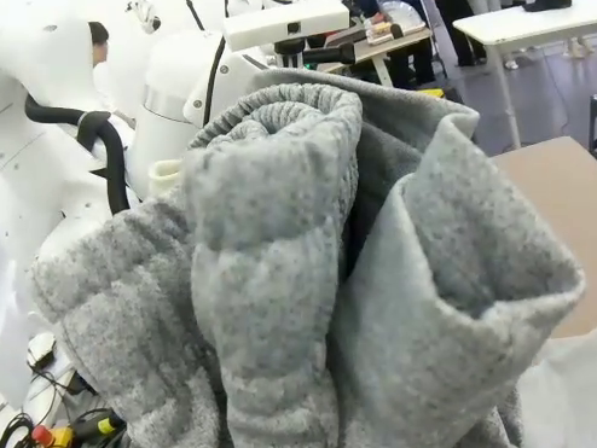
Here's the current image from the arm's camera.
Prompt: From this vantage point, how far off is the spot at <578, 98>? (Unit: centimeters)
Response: 262.6cm

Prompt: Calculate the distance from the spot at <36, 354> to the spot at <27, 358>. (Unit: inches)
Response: 7.8in

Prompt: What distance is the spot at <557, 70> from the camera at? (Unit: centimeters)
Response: 317.1cm

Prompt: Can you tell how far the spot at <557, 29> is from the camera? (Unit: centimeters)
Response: 134.0cm

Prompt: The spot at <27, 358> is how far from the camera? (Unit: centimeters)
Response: 79.4cm

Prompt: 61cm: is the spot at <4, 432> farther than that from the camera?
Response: Yes

